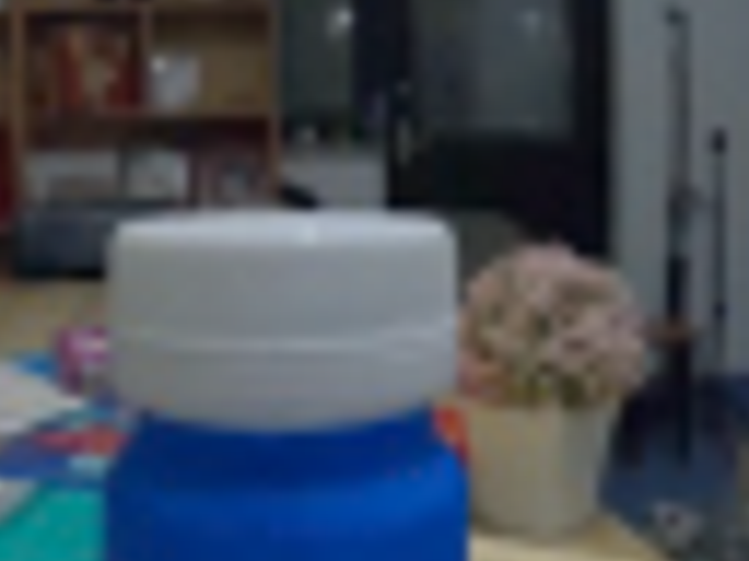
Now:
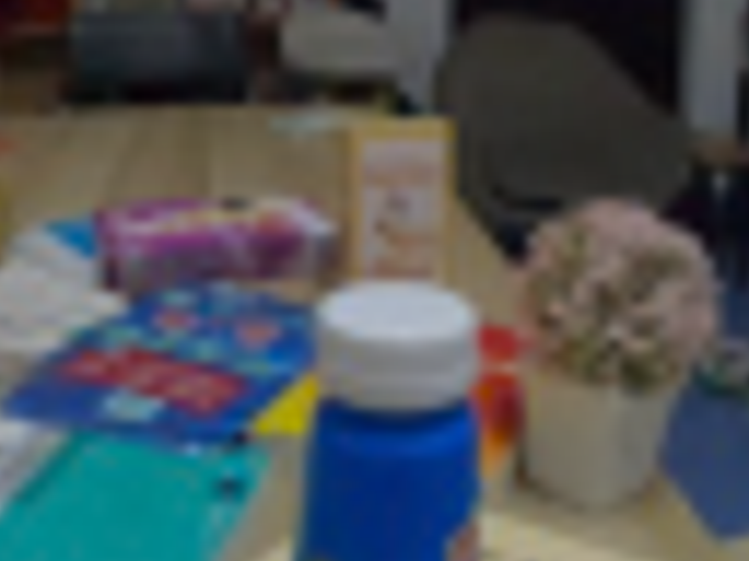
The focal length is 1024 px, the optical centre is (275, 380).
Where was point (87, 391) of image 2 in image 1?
[54, 456]
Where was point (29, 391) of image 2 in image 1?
out of view
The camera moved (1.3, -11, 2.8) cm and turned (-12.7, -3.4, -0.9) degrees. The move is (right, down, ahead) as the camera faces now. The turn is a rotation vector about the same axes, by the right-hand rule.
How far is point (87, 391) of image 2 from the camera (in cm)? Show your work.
Same point in image 1: (54, 456)
Lens distortion: small
Corrected for the turn = (54, 456) rotated by (12.7, 3.4, 0.9) degrees = (116, 225)
Disparity in y = 225 − 391 = -166 px
Pixels from centre = 225 − 380 = -155 px
Depth = (focal length × move down − pixels from centre × move ahead) ÷ disparity = (1024 × (-11) − (-155) × 2.8) ÷ (-166) = (-11264 − (-434)) ÷ (-166) = -10830 ÷ (-166) = 65.2 cm
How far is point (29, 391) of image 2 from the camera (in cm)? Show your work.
Same point in image 1: out of view, so can't triangulate
Estimated depth ≈ 66.5 cm
